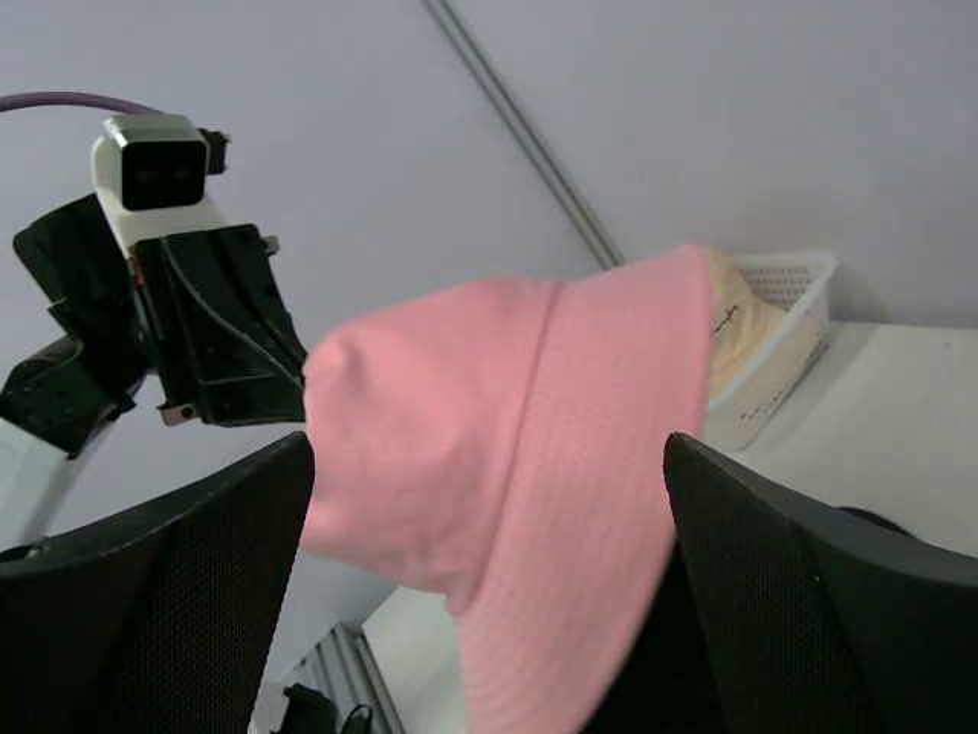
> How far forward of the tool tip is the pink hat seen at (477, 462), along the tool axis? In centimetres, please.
4.2 centimetres
